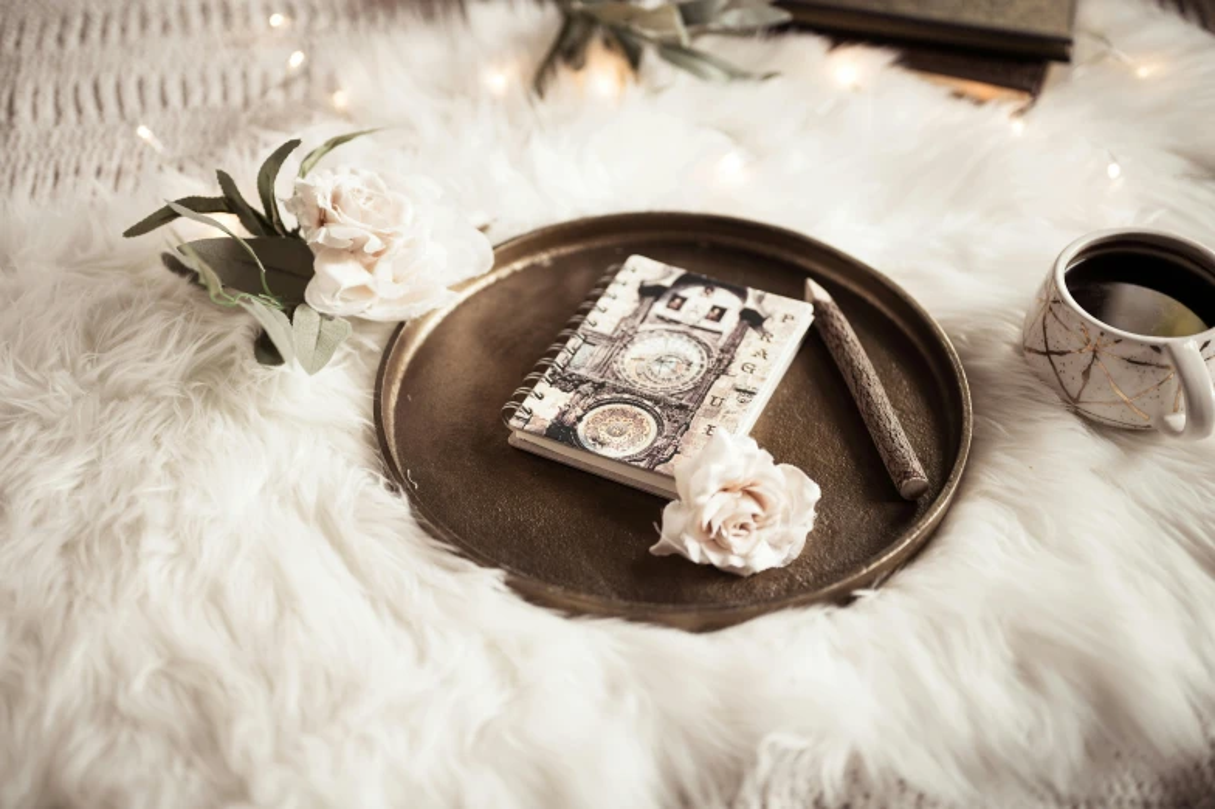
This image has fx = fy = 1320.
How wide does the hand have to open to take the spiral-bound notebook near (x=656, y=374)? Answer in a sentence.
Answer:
To grasp the spiral-bound notebook near (x=656, y=374), the gripper must open about 4.0 in.
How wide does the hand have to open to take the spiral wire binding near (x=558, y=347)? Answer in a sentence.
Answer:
To grasp the spiral wire binding near (x=558, y=347), the gripper must open about 0.5 in.
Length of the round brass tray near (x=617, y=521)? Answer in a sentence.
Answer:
The overall length of the round brass tray near (x=617, y=521) works out to 11.8 in.
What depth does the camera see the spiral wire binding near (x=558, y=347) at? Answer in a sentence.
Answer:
The spiral wire binding near (x=558, y=347) has a depth from the camera of 27.6 in.
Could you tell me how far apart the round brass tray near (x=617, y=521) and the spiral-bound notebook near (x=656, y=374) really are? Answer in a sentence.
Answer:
The distance of the round brass tray near (x=617, y=521) from the spiral-bound notebook near (x=656, y=374) is about 3.5 in.
